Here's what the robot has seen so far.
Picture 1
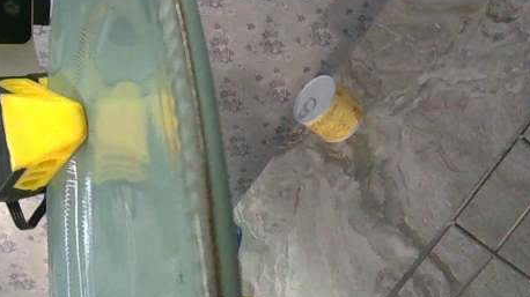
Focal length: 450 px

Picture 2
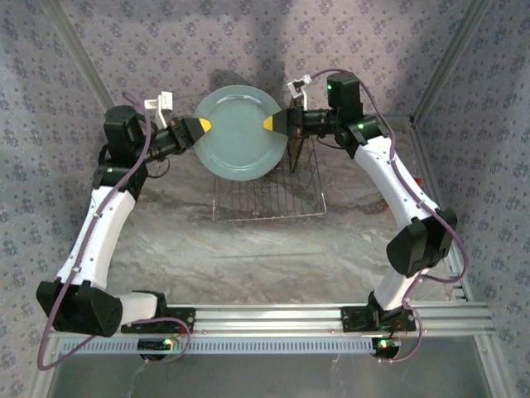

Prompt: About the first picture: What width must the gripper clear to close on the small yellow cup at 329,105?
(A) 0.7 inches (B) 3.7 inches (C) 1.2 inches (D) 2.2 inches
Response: B

